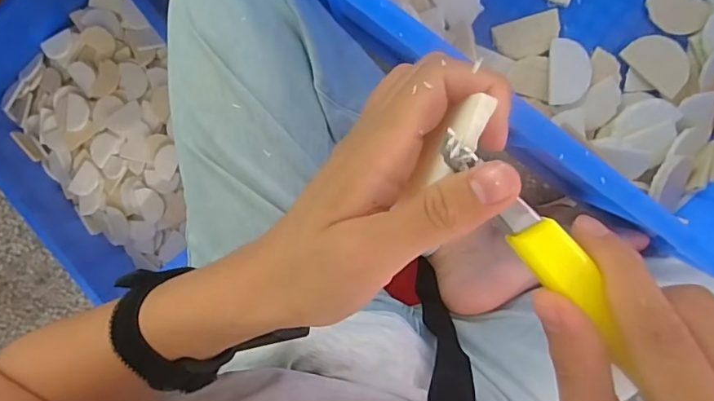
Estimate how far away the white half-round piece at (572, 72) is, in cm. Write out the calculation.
Edge pixels: (565, 38), (564, 105)
Actual span ≈ 7.3 cm
Span in pixels = sqrt((565 - 564)^2 + (105 - 38)^2) = 67 px
Focal length ≈ 500 px
Distance = focal length * actual span / span in pixels = 500 * 7.3 / 67 = 54.5 cm
